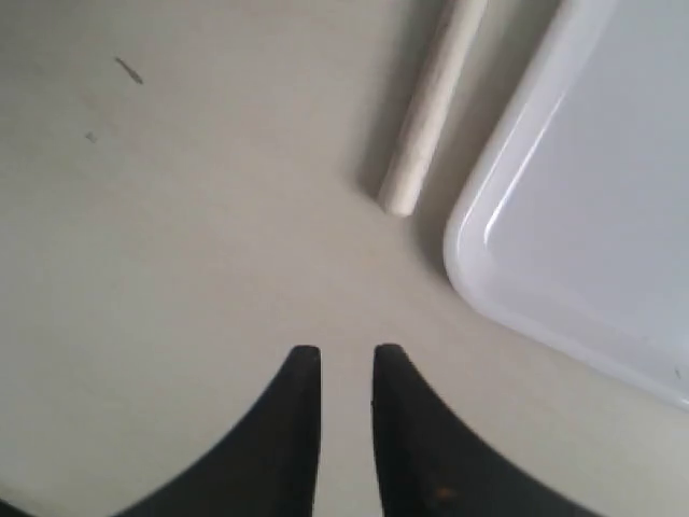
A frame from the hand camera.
How far does the TCP still need to travel forward to reach the level of the loose drumstick at pixel (431, 107)? No need to be exact.

11 centimeters

side-to-side offset of the loose drumstick at pixel (431, 107) from fingertips
No need to be exact.

3 centimeters right

Up or down, in the image from the gripper's camera, to point the fingers at the loose drumstick at pixel (431, 107)?

Up

